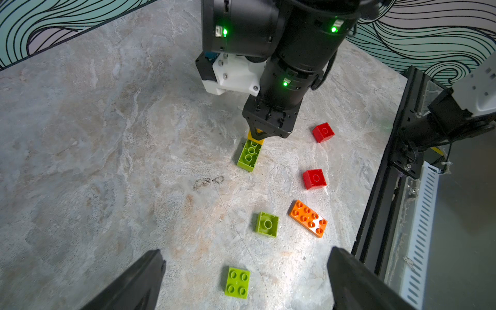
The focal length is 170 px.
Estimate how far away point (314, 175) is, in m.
0.330
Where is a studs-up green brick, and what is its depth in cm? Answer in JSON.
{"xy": [238, 278], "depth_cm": 25.9}
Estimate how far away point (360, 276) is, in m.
0.071
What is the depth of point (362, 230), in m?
0.328
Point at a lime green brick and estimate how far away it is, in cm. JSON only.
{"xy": [248, 157], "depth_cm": 33.2}
